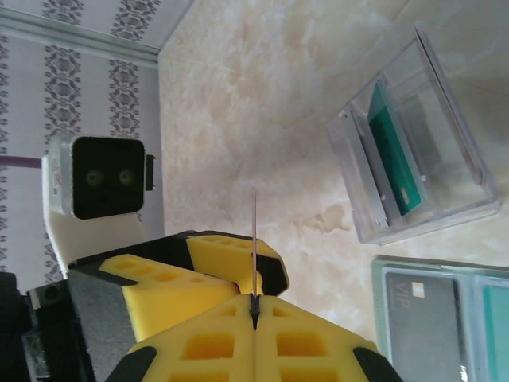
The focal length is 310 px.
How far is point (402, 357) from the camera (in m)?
0.246
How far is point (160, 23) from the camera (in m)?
0.698
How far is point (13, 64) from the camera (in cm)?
65.6
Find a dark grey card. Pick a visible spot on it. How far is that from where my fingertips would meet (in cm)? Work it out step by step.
Where the fingertips would meet: at (256, 312), depth ≈ 9.3 cm
Dark grey card: at (425, 314), depth ≈ 23.1 cm
Forward = object depth - fingertip depth = 23.1 - 9.3 = 13.8 cm
Right of the fingertips ≈ 12.6 cm
Down from the fingertips ≈ 5.4 cm
Total distance = √(forward² + right² + down²) = √(13.8² + 12.6² + 5.4²) = 19.5 cm
